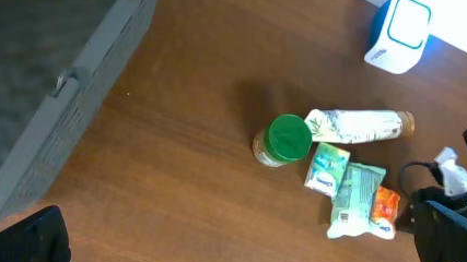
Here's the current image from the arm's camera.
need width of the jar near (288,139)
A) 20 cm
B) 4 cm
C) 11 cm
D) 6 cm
D
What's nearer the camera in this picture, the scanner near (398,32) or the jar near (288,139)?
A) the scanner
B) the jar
B
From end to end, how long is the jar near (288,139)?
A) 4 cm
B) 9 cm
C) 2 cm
B
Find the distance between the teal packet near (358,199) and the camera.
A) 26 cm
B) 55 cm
B
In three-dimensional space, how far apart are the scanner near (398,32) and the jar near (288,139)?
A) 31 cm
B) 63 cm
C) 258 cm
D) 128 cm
A
